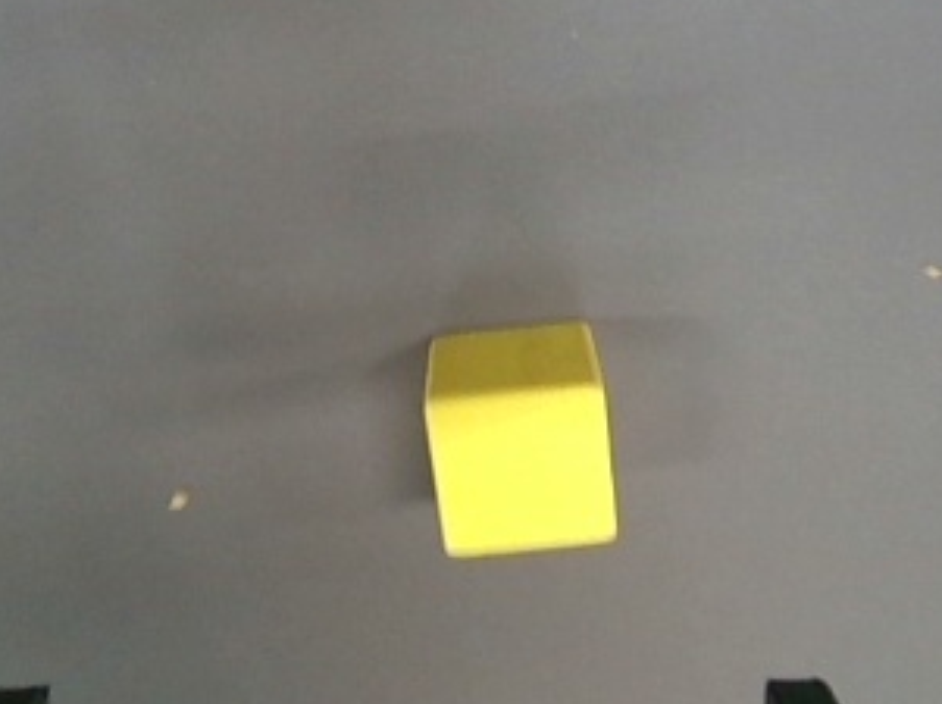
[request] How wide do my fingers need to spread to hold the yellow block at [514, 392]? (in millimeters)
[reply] Approx. 50 mm.
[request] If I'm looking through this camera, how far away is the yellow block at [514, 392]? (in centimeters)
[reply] Approx. 33.3 cm.
